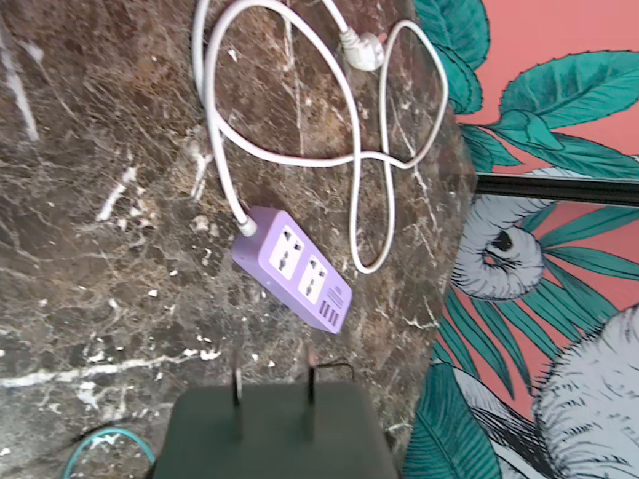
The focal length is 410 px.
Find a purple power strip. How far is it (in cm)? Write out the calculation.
Position in the image: (278, 254)
Edge pixels: (273, 294), (315, 246)
Size in the image = sqrt((315 - 273)^2 + (294 - 246)^2) = 64 px
Physical size: about 5.6 cm
Depth = focal length * physical size / size in the image = 410 * 5.6 / 64 = 35.9 cm
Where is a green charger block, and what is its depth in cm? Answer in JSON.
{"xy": [273, 475], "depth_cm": 6.7}
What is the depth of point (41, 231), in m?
0.228
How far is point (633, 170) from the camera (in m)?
0.723
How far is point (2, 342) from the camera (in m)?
0.220
